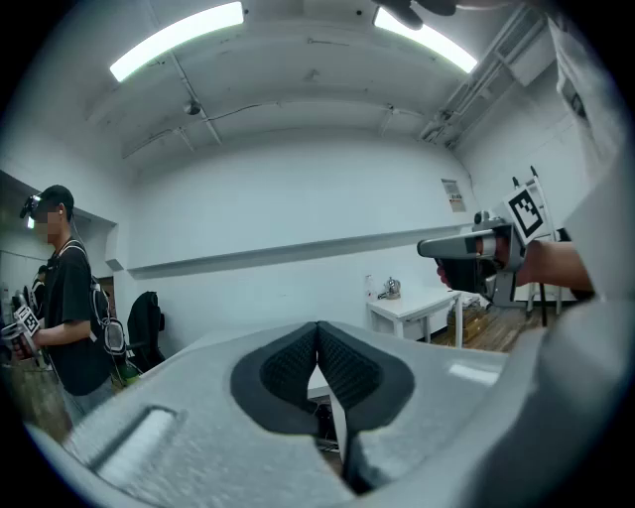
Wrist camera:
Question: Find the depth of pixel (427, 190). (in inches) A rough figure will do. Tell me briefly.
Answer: Seen from the camera, pixel (427, 190) lies at a depth of 67 inches.

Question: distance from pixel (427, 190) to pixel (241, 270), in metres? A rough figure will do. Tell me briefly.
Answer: Taking depth into account, pixel (427, 190) and pixel (241, 270) are 2.58 metres apart.

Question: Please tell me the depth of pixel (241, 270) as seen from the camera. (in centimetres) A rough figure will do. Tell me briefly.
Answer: The camera is separated from pixel (241, 270) by 155 centimetres.

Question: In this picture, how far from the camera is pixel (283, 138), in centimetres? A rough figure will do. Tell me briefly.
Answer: In this image, the depth of pixel (283, 138) is roughly 167 centimetres.

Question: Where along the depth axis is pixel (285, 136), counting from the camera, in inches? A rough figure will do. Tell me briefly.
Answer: Pixel (285, 136) appears at a camera distance of 66 inches.

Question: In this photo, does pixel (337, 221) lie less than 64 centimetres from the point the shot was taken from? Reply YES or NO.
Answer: NO

